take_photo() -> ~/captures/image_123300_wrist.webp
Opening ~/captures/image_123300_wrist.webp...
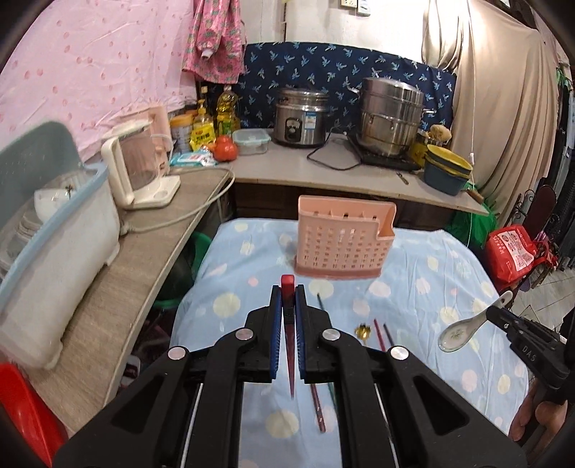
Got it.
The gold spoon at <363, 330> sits 33.4 cm from the camera.
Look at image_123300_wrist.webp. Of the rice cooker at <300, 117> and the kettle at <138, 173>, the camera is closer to the kettle.
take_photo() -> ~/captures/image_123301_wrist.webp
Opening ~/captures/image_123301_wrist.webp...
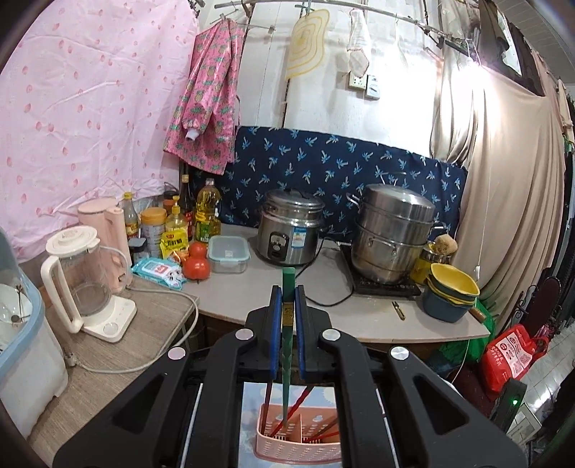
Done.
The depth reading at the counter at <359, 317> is 61.8 cm.
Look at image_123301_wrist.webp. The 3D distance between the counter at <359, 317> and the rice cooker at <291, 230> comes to 37.1 cm.
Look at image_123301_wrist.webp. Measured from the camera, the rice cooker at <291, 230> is 77.4 cm away.
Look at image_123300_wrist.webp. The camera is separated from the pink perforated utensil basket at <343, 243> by 38.4 cm.
